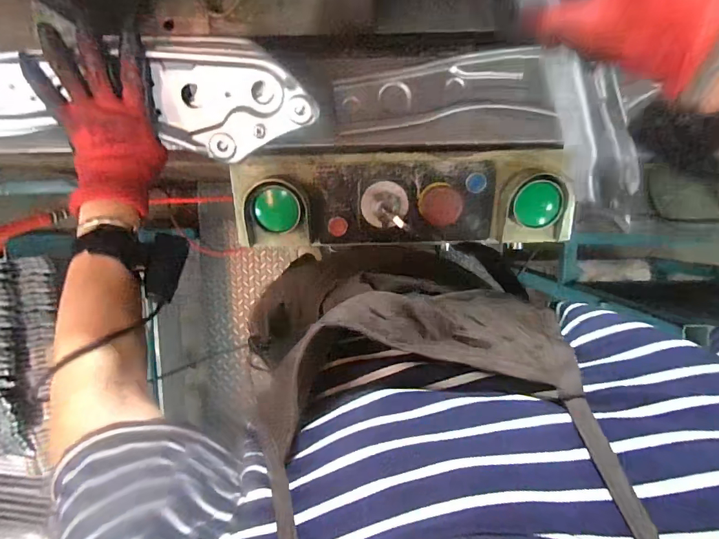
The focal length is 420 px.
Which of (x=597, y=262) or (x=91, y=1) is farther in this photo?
(x=597, y=262)

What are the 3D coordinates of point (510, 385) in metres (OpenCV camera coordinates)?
(0.089, 0.068, 0.248)

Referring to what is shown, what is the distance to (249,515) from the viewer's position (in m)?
0.225

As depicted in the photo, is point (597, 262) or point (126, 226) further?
point (597, 262)

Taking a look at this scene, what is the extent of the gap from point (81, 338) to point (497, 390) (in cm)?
35.0

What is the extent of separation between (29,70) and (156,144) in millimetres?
133

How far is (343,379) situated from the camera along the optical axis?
28.7 cm

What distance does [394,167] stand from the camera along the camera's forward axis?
1.990 ft

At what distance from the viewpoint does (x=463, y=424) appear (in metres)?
0.240

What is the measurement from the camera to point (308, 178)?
2.014ft

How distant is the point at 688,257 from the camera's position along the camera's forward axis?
59.93 inches

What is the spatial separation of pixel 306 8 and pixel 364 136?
0.589 ft

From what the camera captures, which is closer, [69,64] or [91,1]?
[69,64]

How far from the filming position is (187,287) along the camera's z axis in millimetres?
1375

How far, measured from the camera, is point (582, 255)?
5.405 feet

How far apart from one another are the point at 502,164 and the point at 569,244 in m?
0.536

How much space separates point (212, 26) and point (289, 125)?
195mm

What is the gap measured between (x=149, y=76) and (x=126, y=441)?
365mm

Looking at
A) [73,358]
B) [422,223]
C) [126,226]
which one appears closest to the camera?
[73,358]

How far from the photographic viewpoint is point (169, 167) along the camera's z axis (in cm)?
125.8

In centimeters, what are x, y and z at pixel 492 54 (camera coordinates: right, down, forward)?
(17.5, -28.3, 55.4)

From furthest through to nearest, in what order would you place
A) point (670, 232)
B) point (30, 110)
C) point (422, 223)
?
point (670, 232) > point (422, 223) > point (30, 110)

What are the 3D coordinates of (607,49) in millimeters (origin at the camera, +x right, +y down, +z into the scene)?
(164, -146, 279)
